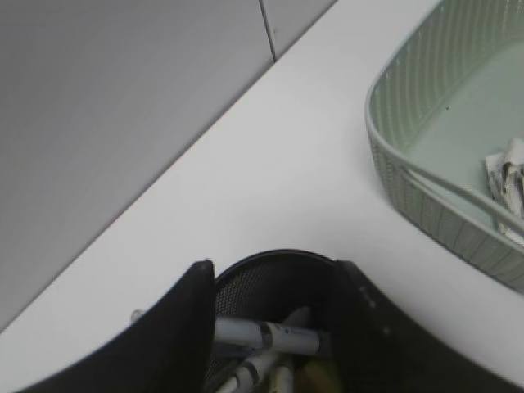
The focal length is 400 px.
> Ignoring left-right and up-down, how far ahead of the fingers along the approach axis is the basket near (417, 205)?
8.8 cm ahead.
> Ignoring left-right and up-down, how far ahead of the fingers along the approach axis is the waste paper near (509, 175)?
11.8 cm ahead.
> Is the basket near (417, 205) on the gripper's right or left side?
Hmm, right.
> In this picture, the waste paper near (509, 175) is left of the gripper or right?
Right for the waste paper near (509, 175).
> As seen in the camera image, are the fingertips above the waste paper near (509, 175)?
No.
